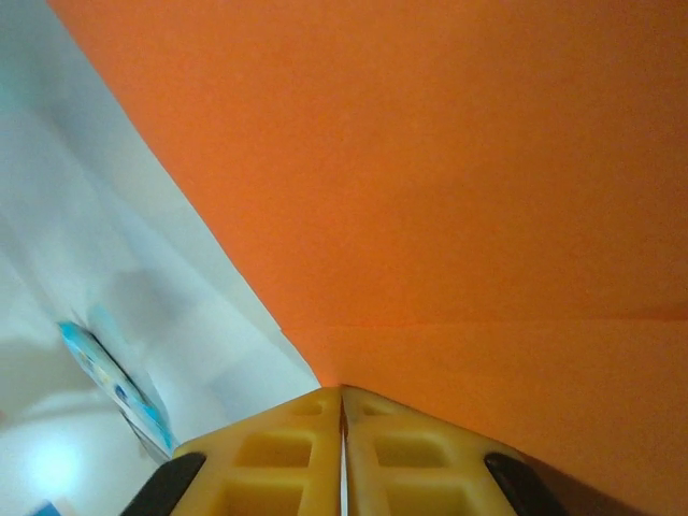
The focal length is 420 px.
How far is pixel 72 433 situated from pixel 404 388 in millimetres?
674

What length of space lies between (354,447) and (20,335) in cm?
65.1

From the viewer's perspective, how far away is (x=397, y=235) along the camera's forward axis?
0.203 ft

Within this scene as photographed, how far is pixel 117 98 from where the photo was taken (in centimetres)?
9.8

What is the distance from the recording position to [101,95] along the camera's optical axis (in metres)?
0.111

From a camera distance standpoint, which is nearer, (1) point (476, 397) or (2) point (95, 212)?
(1) point (476, 397)

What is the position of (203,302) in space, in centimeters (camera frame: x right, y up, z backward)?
(-4.4, -1.4, -13.3)

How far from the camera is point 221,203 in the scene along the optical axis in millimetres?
89

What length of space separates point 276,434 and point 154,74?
0.071m

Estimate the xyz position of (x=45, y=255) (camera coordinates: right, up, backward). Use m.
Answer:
(-0.254, 0.002, -0.358)

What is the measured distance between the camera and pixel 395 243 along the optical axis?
63 mm

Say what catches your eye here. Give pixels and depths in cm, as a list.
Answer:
- orange paper [452, 161]: 5.0 cm

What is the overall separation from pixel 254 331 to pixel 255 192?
0.170ft

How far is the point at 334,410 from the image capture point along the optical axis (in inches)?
3.09

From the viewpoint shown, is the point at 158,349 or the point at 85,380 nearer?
the point at 158,349

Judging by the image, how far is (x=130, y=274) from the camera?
182mm

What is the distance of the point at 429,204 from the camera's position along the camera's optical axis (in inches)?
2.18

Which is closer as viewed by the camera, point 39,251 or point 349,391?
point 349,391
